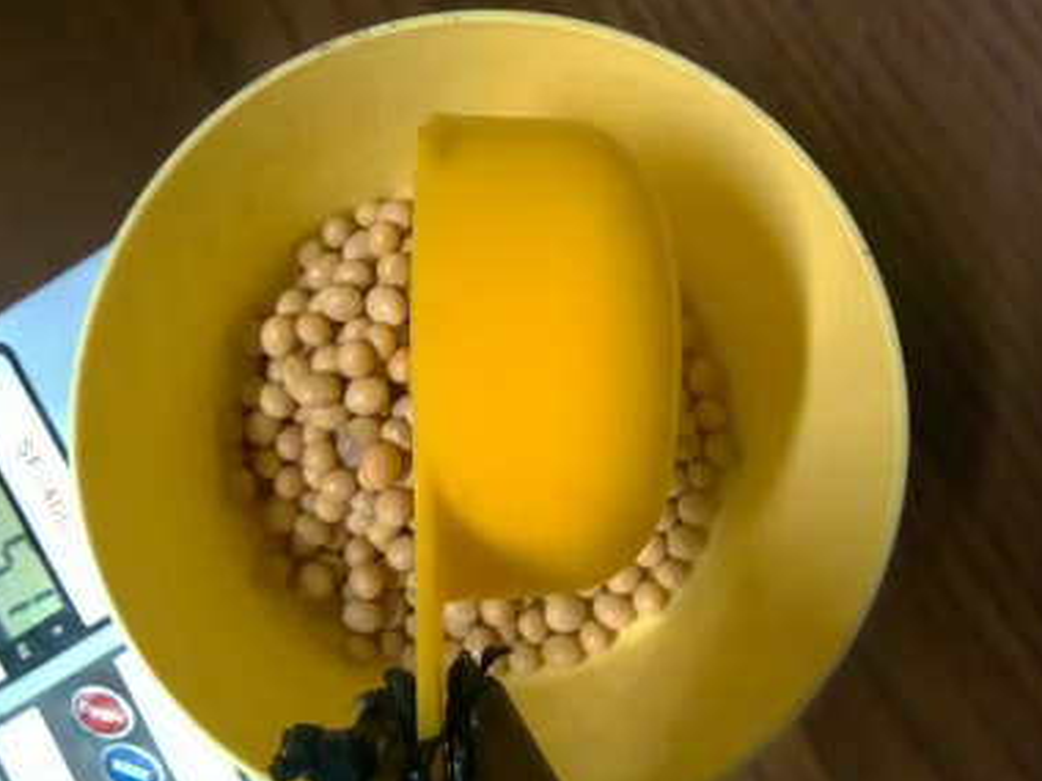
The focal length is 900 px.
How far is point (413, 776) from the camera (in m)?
0.078
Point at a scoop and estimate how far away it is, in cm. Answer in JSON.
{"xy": [542, 270], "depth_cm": 9.3}
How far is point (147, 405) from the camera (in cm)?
14.3
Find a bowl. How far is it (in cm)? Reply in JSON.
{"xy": [652, 719], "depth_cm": 13.9}
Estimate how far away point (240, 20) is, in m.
0.218
